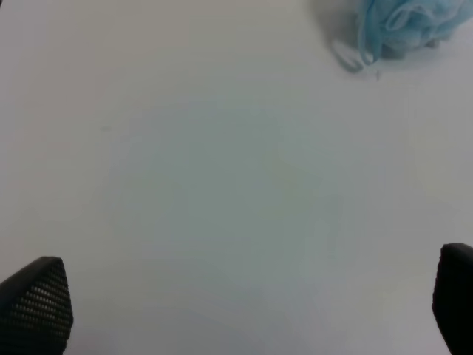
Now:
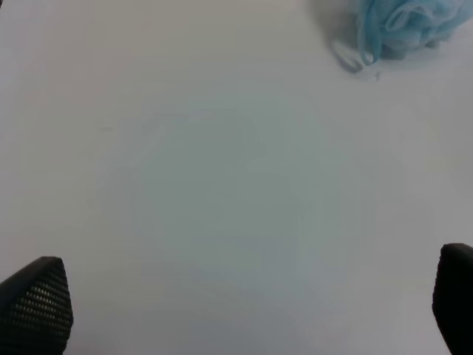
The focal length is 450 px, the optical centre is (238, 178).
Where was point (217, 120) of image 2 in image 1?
[217, 119]
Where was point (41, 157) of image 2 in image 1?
[40, 156]
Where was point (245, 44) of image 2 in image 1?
[245, 44]
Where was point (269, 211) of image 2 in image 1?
[269, 210]
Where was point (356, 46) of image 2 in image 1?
[356, 46]
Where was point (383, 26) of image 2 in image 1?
[384, 26]
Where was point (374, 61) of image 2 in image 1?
[374, 60]
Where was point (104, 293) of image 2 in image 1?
[104, 292]
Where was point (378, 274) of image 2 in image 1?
[378, 274]
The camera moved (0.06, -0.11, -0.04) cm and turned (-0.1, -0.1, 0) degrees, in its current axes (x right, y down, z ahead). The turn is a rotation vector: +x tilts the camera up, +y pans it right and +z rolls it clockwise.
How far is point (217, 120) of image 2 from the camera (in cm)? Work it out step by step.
In image 1: (217, 119)
Lens distortion: small
Corrected for the turn = (217, 119) rotated by (0.1, 0.1, 0) degrees = (218, 118)
Disparity in y = 118 - 120 = -2 px, too small to triangulate
Estimated depth ~ 46.2 cm
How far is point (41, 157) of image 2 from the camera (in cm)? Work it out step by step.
In image 1: (40, 156)
Lens distortion: small
Corrected for the turn = (40, 156) rotated by (0.1, 0.1, 0) degrees = (41, 155)
Disparity in y = 155 - 157 = -2 px, too small to triangulate
Estimated depth ~ 43.7 cm
